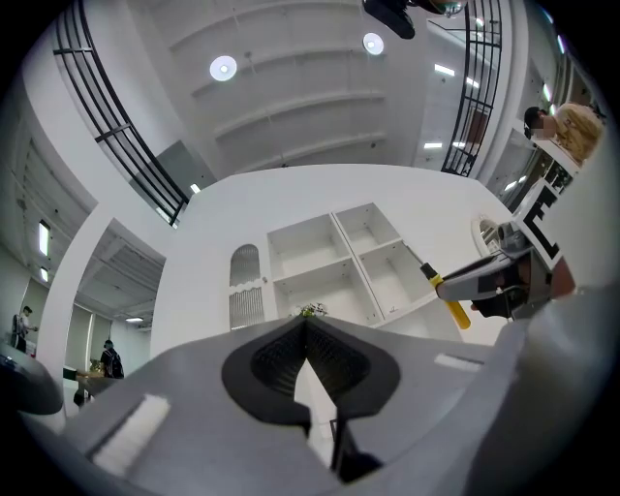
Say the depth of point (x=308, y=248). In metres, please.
About 1.017 metres from the camera.
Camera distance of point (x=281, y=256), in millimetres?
The depth is 1025 millimetres.
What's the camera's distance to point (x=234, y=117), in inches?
Approximately 119.6 inches.
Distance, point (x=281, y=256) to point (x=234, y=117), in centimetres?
Roughly 456.1 centimetres in a straight line.
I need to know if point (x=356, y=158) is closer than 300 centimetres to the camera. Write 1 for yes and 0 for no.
0
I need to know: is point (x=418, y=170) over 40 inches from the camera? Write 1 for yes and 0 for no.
1
